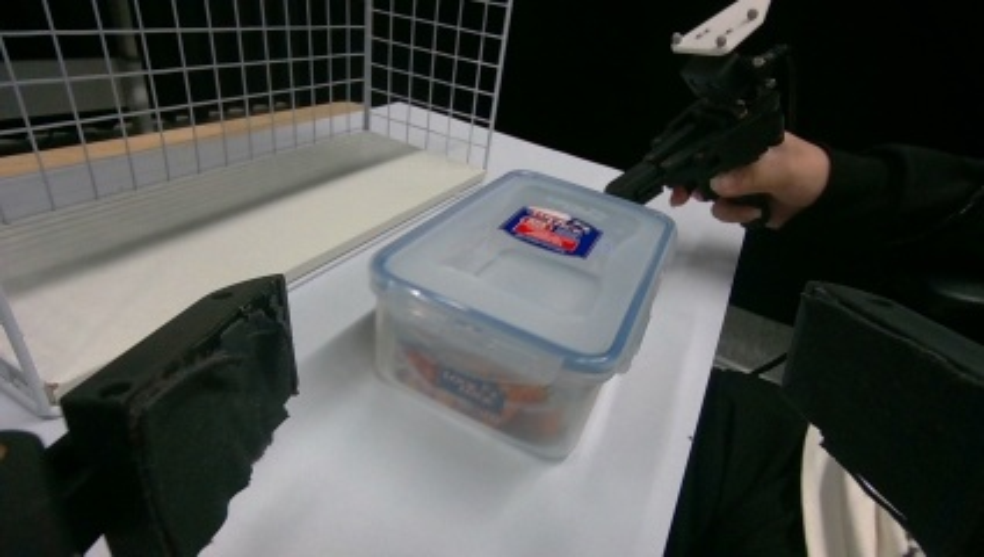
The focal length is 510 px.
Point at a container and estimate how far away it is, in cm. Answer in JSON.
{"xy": [514, 284], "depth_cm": 23.6}
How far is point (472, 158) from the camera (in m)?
0.579
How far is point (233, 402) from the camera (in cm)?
7.0
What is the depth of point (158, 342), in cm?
6.5
